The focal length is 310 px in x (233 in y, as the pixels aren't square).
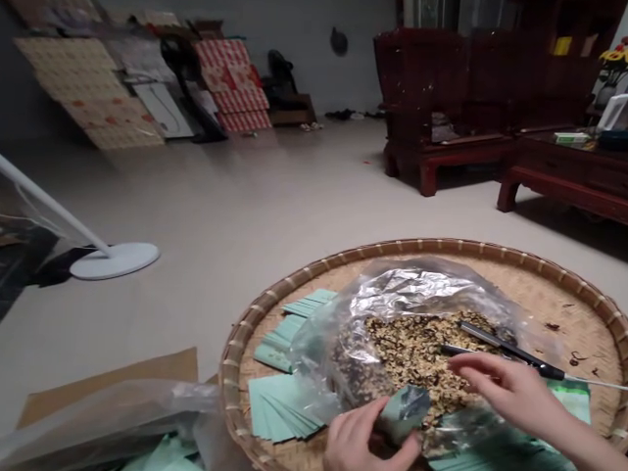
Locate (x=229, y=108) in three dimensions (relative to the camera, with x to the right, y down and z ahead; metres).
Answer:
(-0.943, -2.096, 4.943)

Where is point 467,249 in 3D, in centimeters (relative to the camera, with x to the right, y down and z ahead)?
(37.4, 3.7, 69.8)

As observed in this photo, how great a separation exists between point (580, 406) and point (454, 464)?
221mm

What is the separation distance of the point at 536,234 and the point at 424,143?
1003 millimetres

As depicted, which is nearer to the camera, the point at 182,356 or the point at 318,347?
the point at 318,347

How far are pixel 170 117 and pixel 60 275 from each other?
11.542 feet

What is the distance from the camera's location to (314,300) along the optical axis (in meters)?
0.692

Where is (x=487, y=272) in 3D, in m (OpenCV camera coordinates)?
(0.411, 0.108, 0.651)

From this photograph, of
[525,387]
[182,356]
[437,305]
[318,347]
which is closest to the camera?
[525,387]

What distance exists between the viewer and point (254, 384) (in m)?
0.512

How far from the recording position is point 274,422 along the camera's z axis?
1.410 feet

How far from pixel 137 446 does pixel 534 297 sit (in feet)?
3.010

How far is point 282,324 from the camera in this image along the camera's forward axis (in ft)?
1.972

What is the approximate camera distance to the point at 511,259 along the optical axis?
61.6 centimetres

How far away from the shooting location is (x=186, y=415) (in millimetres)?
630

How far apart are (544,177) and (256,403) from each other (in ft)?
5.442

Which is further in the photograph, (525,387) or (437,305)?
(437,305)

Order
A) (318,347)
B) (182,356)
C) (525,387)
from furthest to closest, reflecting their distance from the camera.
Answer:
1. (182,356)
2. (318,347)
3. (525,387)

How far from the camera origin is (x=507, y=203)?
165.9cm

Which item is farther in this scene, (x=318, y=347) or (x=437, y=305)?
(x=437, y=305)

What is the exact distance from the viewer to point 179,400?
51.4 centimetres

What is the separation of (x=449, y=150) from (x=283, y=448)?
2072 mm

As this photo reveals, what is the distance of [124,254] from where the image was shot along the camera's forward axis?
1888mm
